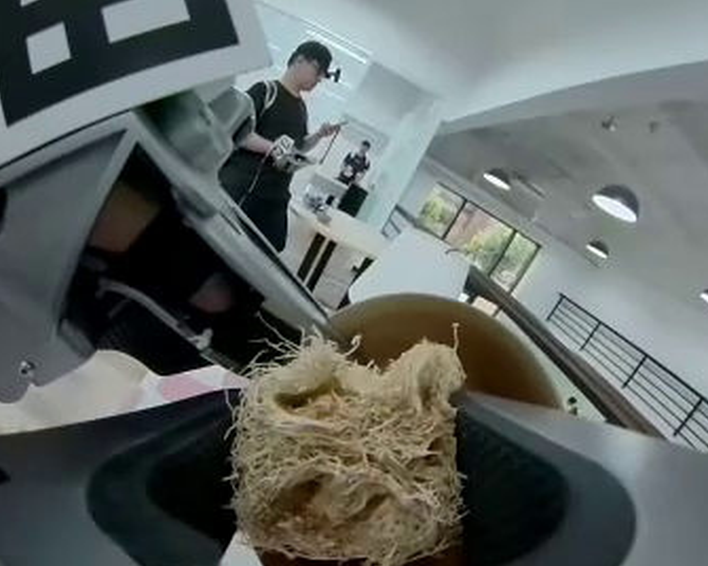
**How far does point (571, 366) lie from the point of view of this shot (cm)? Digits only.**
94.8

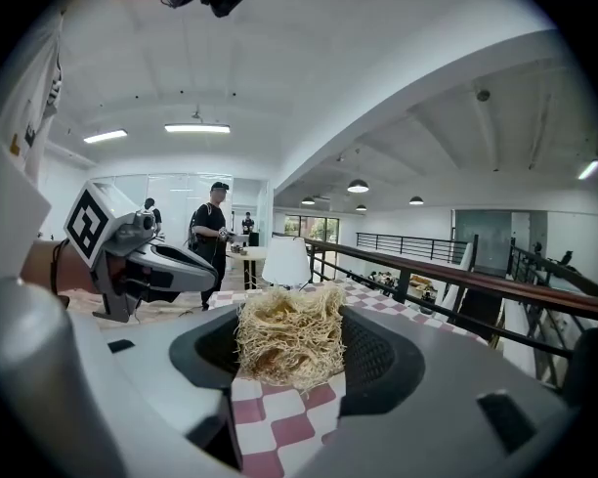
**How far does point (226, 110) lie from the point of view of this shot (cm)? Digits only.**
227.7

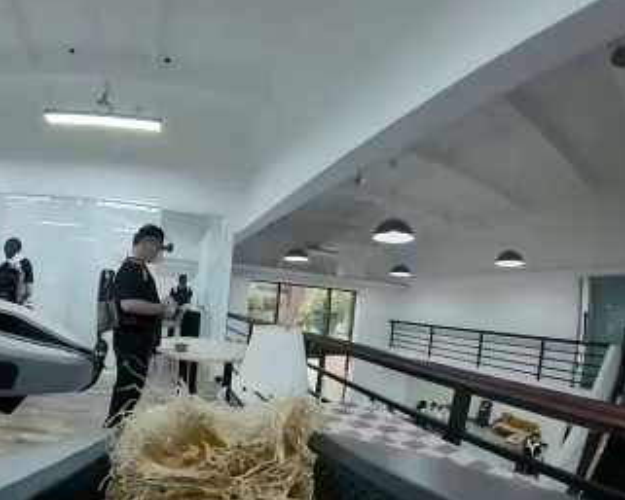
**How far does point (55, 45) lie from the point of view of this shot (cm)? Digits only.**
207.0

